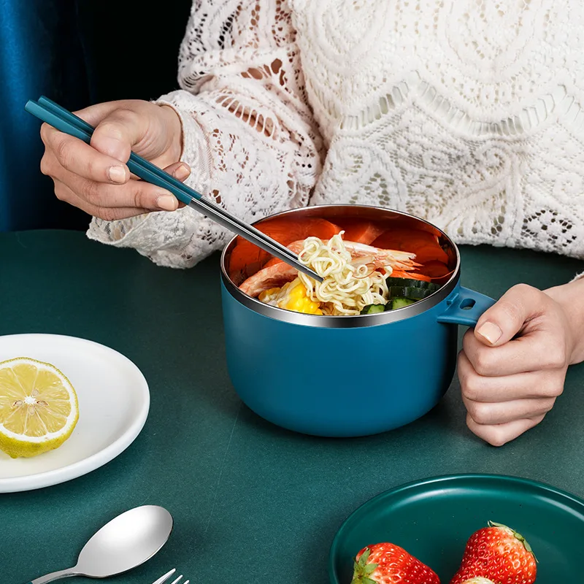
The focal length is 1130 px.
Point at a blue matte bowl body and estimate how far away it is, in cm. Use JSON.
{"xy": [346, 352], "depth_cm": 64.9}
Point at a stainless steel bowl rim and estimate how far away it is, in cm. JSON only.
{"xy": [342, 320], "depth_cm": 64.2}
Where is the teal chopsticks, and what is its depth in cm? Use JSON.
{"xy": [166, 183], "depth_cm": 69.4}
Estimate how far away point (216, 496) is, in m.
0.660
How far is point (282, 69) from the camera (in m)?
0.954
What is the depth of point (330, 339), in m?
0.646
